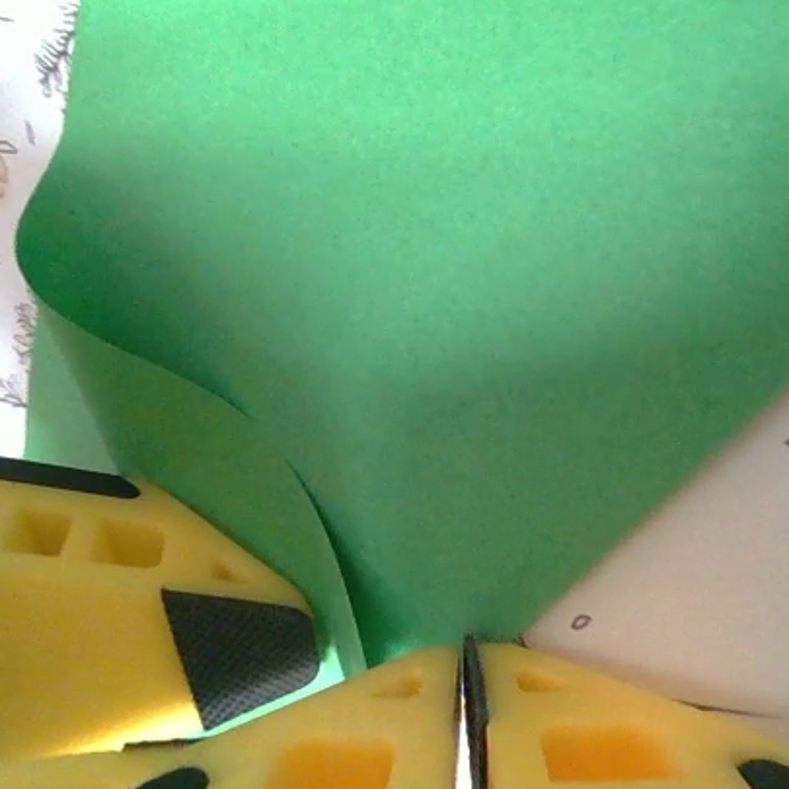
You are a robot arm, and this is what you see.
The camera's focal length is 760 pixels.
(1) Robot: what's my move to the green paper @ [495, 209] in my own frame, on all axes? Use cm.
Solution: 0.2 right, 5.6 up, 0.4 forward
